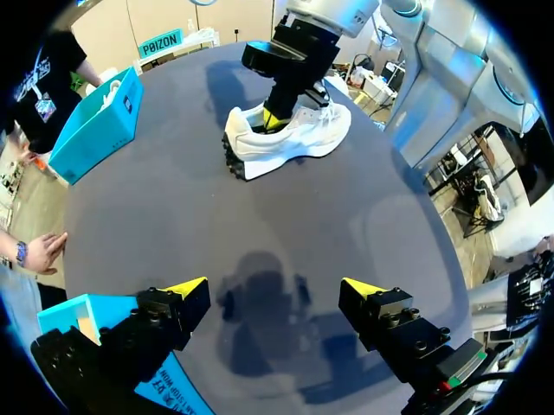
<question>Check whether the distance from the camera to the surface at (250, 77) is below 0.76 m. (yes/no)</question>
<answer>Yes.</answer>
<question>Say which is nearer to the lens: the surface at (342, 244) or the surface at (371, 168).</question>
<answer>the surface at (342, 244)</answer>
<question>Distance of the surface at (222, 240) from the lens?</question>
<answer>Close to 0.281 m.</answer>
<question>Where along the depth axis is the surface at (212, 220), counting from the camera?</question>
<answer>Roughly 0.293 m from the viewpoint.</answer>
<question>Range to the surface at (145, 150)?</question>
<answer>0.347 m, roughly.</answer>
<question>How far does the surface at (342, 244) sit from the surface at (371, 168)?</question>
<answer>I'd say 0.193 m.</answer>
<question>What's the camera's distance to the surface at (173, 159)?</question>
<answer>The depth is 0.338 m.</answer>
